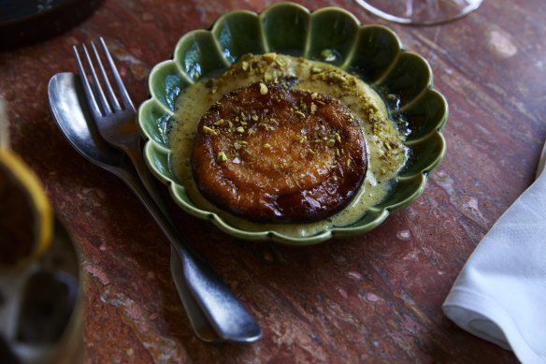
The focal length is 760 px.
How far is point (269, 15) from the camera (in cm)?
47.8
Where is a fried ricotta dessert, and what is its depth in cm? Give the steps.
Position in the image: (284, 145)
Edges: (168, 134), (406, 154)
Apparent size = sqrt((406 - 168)^2 + (154 - 134)^2) = 239 px
Real size: about 13.2 cm
Depth = focal length * real size / apparent size = 760 * 13.2 / 239 = 42.0 cm
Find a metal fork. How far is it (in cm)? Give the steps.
Position in the image: (194, 268)
Edges: (74, 46), (234, 341)
Apparent size = sqrt((234 - 74)^2 + (341 - 46)^2) = 336 px
Real size: about 16.5 cm
Depth = focal length * real size / apparent size = 760 * 16.5 / 336 = 37.3 cm
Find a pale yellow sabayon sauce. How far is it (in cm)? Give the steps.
Position in the image: (309, 81)
Edges: (177, 113), (407, 149)
Apparent size = sqrt((407 - 177)^2 + (149 - 113)^2) = 233 px
Real size: about 13.7 cm
Depth = focal length * real size / apparent size = 760 * 13.7 / 233 = 44.7 cm
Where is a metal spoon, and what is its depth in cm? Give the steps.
Position in the image: (186, 273)
Edges: (51, 79), (240, 341)
Apparent size = sqrt((240 - 51)^2 + (341 - 79)^2) = 323 px
Real size: about 16.0 cm
Depth = focal length * real size / apparent size = 760 * 16.0 / 323 = 37.6 cm
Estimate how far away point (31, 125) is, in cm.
44.7
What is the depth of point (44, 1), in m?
0.491
